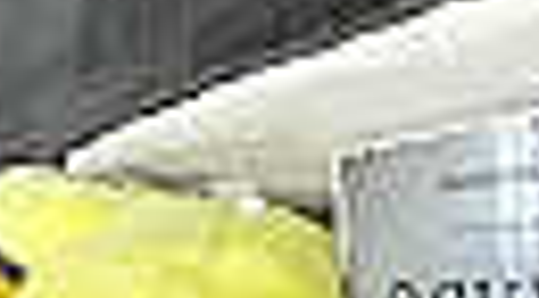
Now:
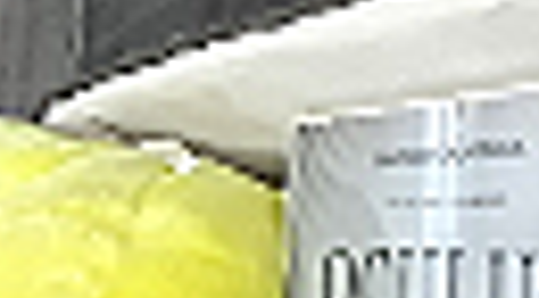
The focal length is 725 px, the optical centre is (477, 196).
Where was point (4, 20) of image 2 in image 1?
out of view
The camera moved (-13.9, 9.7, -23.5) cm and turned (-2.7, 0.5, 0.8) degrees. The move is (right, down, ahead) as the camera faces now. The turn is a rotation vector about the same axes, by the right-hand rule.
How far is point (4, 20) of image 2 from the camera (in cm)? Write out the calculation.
Match in image 1: out of view, so can't triangulate
Depth by eye ≈ 203.4 cm
